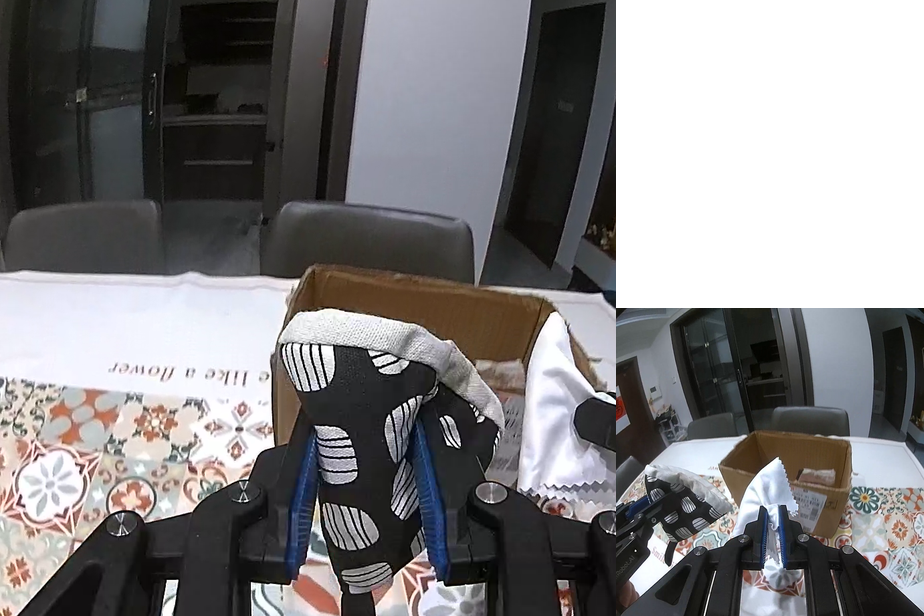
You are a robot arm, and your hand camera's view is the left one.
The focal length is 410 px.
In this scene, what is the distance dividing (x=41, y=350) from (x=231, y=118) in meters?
2.92

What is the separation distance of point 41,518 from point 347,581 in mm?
321

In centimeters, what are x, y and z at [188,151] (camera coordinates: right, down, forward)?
(-99.2, -125.0, 307.3)

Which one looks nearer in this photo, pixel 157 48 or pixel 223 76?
pixel 157 48

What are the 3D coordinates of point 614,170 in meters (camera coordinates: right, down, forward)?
(1.884, -0.886, 1.948)

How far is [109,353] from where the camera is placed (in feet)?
1.59

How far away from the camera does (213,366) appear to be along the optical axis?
473 millimetres

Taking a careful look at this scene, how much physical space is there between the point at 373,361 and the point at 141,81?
1613mm

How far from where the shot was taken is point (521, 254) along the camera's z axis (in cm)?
281.9

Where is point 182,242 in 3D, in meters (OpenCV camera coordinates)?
(-0.827, -0.426, 2.578)

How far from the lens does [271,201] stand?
167.3cm

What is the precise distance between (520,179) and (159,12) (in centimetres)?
309.0

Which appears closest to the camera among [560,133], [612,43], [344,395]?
[344,395]

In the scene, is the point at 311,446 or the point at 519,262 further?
the point at 519,262

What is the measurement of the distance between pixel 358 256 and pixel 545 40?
328.9cm

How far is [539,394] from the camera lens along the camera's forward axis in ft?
0.50

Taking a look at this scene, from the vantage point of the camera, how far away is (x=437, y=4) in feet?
3.42

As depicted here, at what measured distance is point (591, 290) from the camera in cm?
212.4

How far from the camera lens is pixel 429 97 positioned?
1.21 m

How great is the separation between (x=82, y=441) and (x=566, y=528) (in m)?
0.42

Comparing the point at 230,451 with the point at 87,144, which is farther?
the point at 87,144

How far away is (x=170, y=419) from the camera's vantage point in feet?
1.30

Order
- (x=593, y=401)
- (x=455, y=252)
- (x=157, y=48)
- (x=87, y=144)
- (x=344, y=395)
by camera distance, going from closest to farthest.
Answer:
1. (x=344, y=395)
2. (x=593, y=401)
3. (x=455, y=252)
4. (x=157, y=48)
5. (x=87, y=144)
